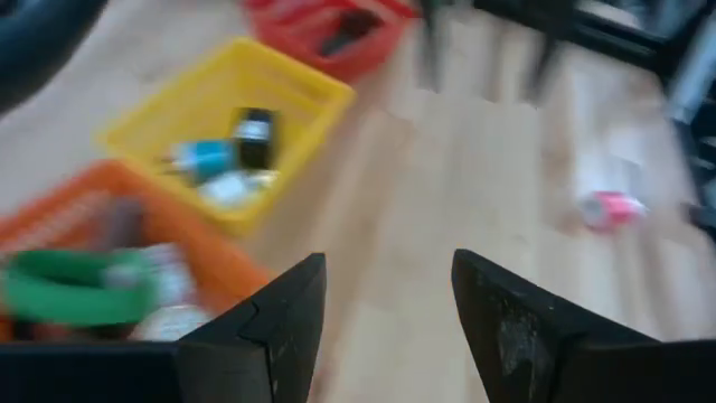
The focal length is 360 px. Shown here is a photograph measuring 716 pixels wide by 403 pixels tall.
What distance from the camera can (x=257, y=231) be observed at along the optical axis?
10.79 inches

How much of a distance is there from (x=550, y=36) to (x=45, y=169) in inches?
13.49

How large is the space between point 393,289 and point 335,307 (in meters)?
0.046

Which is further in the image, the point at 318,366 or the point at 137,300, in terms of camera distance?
the point at 318,366

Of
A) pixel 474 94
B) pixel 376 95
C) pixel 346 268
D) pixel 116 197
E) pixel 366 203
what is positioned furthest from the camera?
pixel 474 94

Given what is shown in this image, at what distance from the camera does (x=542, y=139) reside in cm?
40.1

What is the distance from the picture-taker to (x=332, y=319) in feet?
0.814

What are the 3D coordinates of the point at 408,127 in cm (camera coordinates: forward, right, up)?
(37.1, 4.9, 8.0)

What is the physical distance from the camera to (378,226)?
29.7 centimetres

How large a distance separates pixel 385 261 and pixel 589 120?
0.339m

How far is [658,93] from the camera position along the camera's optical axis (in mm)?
509

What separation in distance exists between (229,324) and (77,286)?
19.1 cm

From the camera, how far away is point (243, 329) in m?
0.060

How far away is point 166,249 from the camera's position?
0.692ft

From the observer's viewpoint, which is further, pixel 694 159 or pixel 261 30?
pixel 694 159

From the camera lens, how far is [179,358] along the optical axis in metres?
0.034

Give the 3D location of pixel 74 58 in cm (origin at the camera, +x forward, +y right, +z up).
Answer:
(33.5, -26.8, 13.7)

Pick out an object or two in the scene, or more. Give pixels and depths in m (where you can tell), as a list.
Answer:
- pink plug (610,207): 0.322 m
- green ring (77,284)
- yellow basket (229,128)
